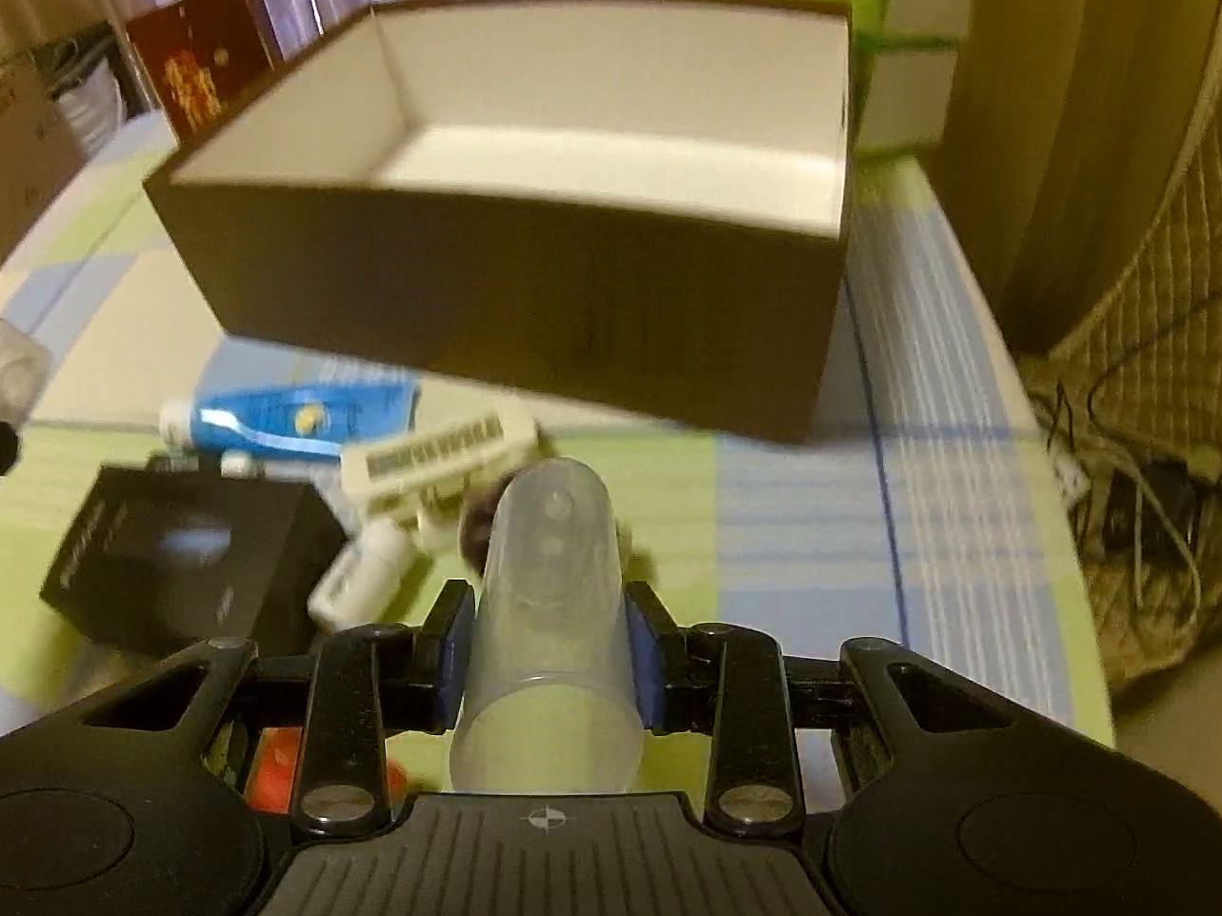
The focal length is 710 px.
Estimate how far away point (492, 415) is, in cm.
31.1
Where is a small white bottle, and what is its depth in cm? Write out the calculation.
Location: (354, 591)
Opposite edges: (336, 559), (392, 599)
Span in the image = √((392 - 336)² + (599 - 559)²) = 69 px
True span ≈ 2.7 cm
Distance = focal length × true span / span in the image = 710 × 2.7 / 69 = 27.8 cm
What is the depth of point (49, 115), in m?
1.111
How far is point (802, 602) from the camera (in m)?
0.261
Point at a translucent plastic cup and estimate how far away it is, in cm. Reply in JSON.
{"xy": [545, 617], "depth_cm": 11.6}
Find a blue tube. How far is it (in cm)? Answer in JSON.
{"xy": [307, 419], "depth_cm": 34.6}
